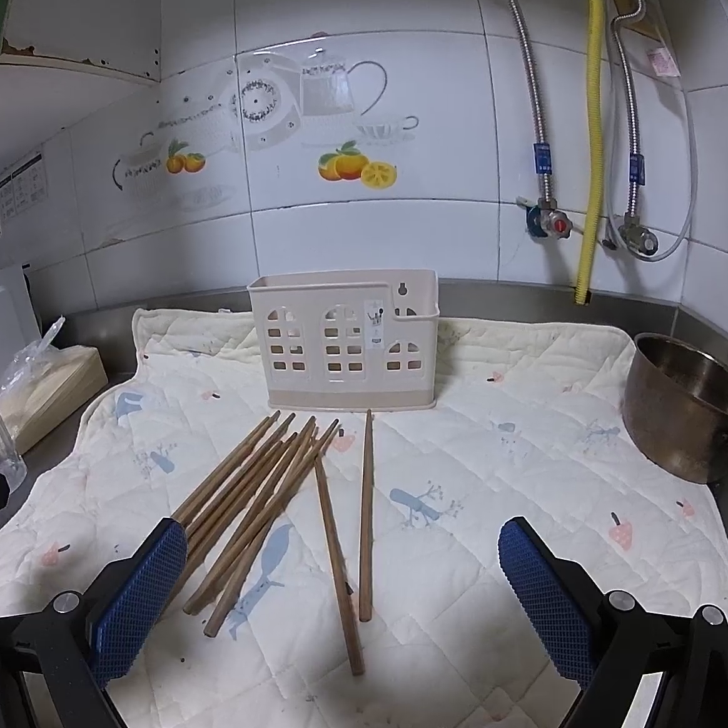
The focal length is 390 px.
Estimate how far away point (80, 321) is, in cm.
56.4
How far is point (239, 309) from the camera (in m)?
0.510
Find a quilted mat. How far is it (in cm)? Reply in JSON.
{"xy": [497, 489], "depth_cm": 29.9}
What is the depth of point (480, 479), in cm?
31.2
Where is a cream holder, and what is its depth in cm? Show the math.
Position in the image: (347, 358)
Edges: (260, 345), (434, 337)
Size in pixels = √((434 - 260)² + (345 - 337)²) = 174 px
True size ≈ 18.1 cm
Distance = focal length × true size / size in pixels = 390 × 18.1 / 174 = 40.6 cm
